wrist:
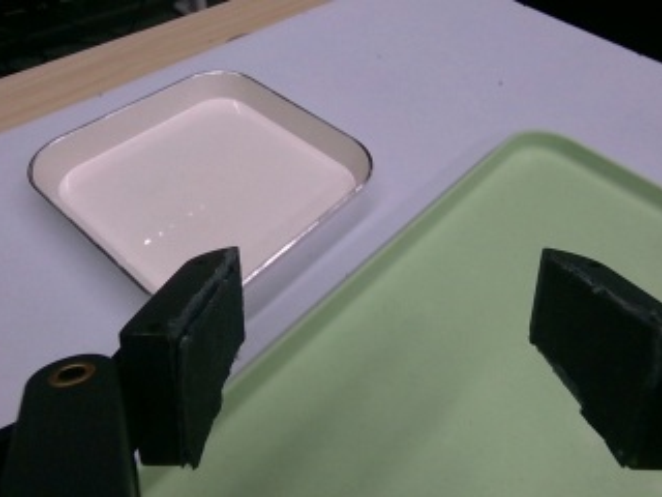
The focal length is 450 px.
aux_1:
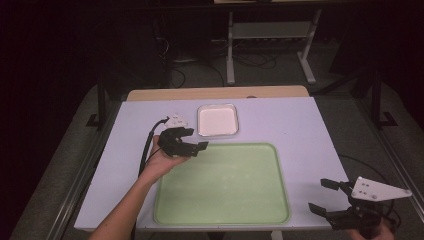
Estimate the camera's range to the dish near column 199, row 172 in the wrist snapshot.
27.6 centimetres
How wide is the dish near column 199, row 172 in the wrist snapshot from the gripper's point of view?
14.9 centimetres
